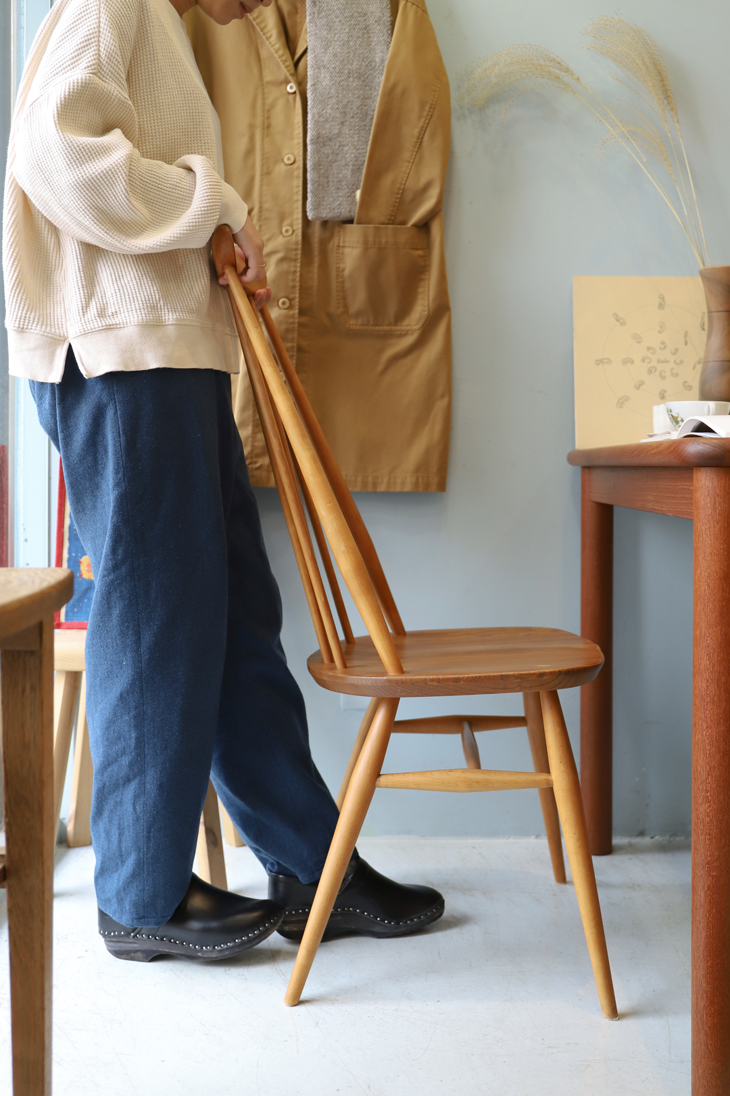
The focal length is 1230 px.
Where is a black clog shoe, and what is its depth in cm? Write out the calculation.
Position in the image: (197, 926)
Edges: (105, 942), (282, 913)
Size in pixels = √((282 - 105)² + (942 - 913)²) = 179 px
True size ≈ 25.5 cm
Depth = focal length × true size / size in pixels = 1230 × 25.5 / 179 = 175.2 cm
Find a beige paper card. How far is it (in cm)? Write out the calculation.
Position in the image: (634, 352)
Edges: (599, 444), (662, 277)
Size in pixels = √((662 - 599)² + (444 - 277)²) = 178 px
True size ≈ 31.4 cm
Depth = focal length × true size / size in pixels = 1230 × 31.4 / 178 = 217.0 cm
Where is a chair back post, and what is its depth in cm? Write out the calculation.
Position in the image: (304, 459)
Edges: (215, 233), (393, 673)
Size in pixels = √((393 - 215)² + (673 - 233)²) = 475 px
True size ≈ 60.6 cm
Depth = focal length × true size / size in pixels = 1230 × 60.6 / 475 = 156.9 cm
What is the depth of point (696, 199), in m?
2.18
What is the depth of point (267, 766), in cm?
180.9
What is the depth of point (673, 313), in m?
2.17
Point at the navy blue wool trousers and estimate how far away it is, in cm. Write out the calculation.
Position in the image: (180, 638)
Edges: (140, 375), (166, 919)
Size in pixels = √((166 - 140)² + (919 - 375)²) = 545 px
True size ≈ 73.8 cm
Depth = focal length × true size / size in pixels = 1230 × 73.8 / 545 = 166.6 cm
